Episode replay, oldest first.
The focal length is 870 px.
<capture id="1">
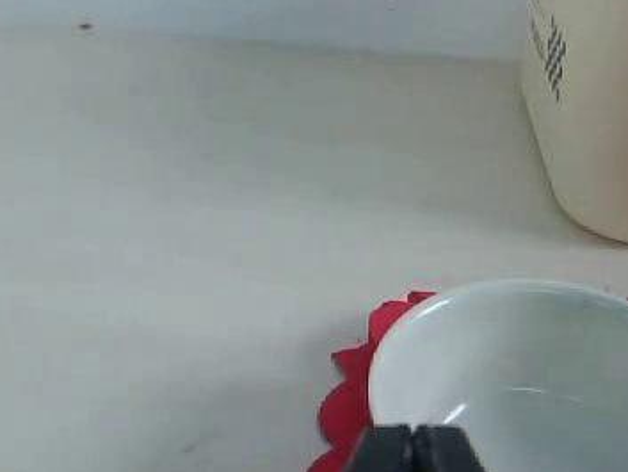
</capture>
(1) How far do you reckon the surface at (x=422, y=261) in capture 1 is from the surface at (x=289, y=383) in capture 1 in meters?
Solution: about 0.108 m
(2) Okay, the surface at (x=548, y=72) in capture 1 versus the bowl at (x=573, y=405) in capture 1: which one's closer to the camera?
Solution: the bowl at (x=573, y=405) in capture 1
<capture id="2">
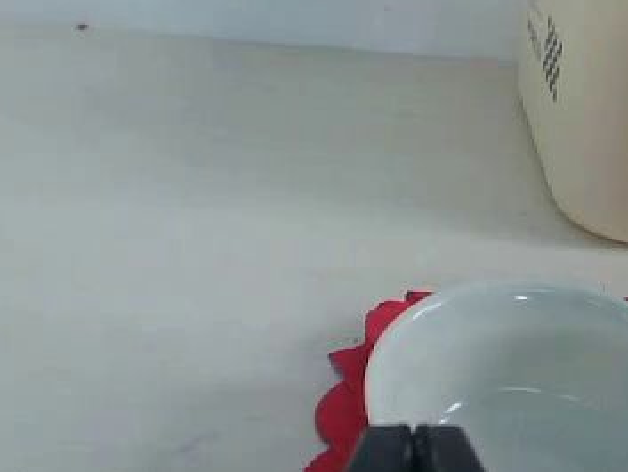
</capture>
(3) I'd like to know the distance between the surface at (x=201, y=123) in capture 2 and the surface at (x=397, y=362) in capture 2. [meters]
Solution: about 0.283 m
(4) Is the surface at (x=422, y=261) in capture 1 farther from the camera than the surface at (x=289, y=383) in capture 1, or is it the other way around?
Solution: the surface at (x=422, y=261) in capture 1
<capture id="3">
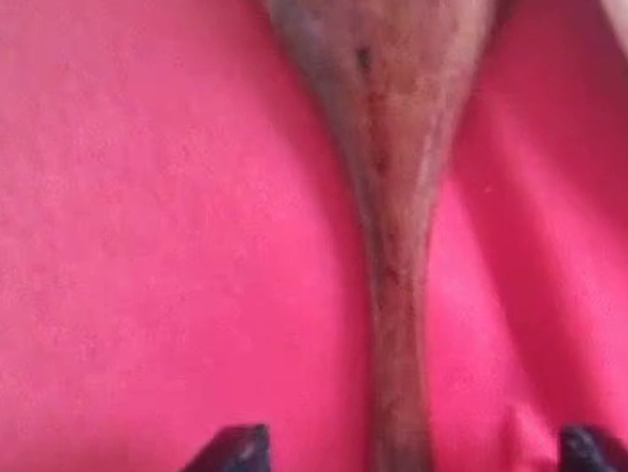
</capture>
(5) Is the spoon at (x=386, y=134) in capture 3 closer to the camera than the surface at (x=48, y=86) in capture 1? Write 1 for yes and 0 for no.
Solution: 1
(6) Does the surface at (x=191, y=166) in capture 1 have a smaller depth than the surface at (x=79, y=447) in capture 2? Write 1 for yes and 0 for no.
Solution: 0
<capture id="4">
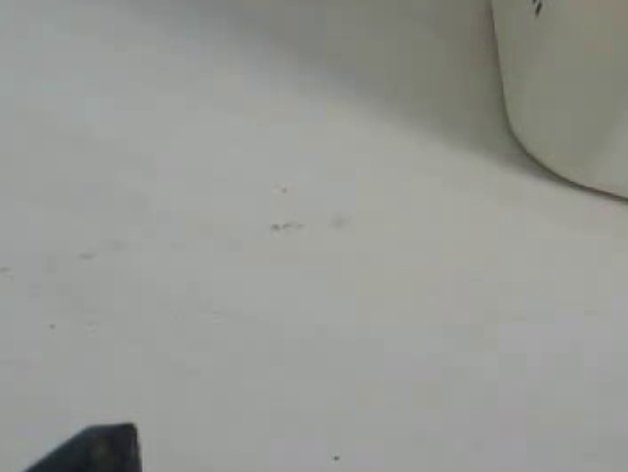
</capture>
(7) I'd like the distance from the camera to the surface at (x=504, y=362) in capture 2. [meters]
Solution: about 0.340 m
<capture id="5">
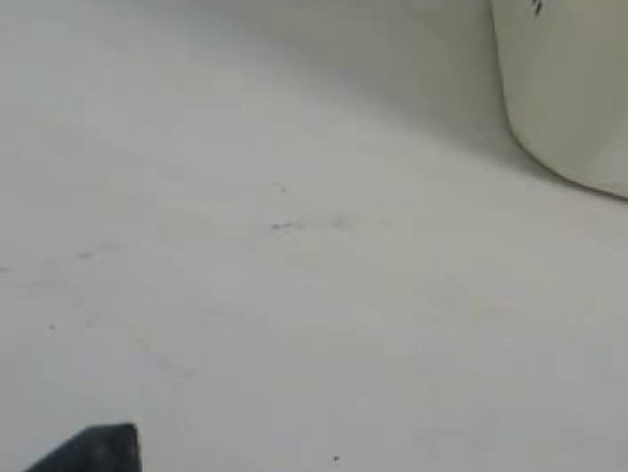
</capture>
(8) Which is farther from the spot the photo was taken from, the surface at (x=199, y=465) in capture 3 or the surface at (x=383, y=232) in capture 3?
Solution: the surface at (x=383, y=232) in capture 3
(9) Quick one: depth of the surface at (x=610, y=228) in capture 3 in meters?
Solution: about 0.122 m
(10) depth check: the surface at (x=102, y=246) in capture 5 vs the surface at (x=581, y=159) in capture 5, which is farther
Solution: the surface at (x=581, y=159) in capture 5
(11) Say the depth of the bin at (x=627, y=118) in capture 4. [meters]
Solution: about 0.406 m
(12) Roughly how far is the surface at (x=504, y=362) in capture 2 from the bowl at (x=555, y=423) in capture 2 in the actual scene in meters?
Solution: about 0.030 m
